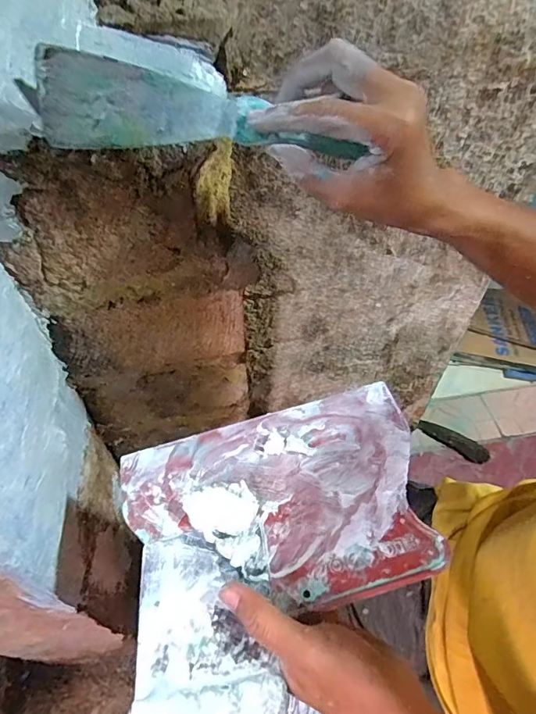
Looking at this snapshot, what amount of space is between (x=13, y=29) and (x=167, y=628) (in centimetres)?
34.3

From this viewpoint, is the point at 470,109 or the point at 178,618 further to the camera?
the point at 470,109

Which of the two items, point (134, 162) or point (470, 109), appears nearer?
point (134, 162)

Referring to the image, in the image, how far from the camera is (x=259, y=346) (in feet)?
1.728

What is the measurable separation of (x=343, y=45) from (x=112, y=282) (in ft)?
0.739

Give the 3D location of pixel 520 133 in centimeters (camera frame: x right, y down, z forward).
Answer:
(21.0, -18.5, 37.6)

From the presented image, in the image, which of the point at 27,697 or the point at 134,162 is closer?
the point at 134,162

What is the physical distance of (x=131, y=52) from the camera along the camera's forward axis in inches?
10.60

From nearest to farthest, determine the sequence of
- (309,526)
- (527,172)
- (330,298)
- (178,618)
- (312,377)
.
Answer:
1. (178,618)
2. (309,526)
3. (527,172)
4. (330,298)
5. (312,377)

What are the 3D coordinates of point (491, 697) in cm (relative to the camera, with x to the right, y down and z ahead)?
(16.2, 24.7, 32.7)

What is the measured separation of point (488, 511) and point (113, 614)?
397mm

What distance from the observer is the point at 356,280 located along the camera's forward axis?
0.474 m

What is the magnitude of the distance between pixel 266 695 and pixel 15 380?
24.4cm

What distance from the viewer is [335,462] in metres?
0.322

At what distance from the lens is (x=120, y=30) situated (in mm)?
264

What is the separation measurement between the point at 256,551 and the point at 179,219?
0.234m

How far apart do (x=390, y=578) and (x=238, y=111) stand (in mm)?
288

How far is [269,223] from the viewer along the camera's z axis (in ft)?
1.317

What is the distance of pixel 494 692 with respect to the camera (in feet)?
1.075

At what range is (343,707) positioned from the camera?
0.746ft

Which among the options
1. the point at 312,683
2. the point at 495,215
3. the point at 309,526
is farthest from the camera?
the point at 495,215

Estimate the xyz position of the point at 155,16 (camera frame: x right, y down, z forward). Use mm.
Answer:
(-66, -200, 265)

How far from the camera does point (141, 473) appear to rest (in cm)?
33.6
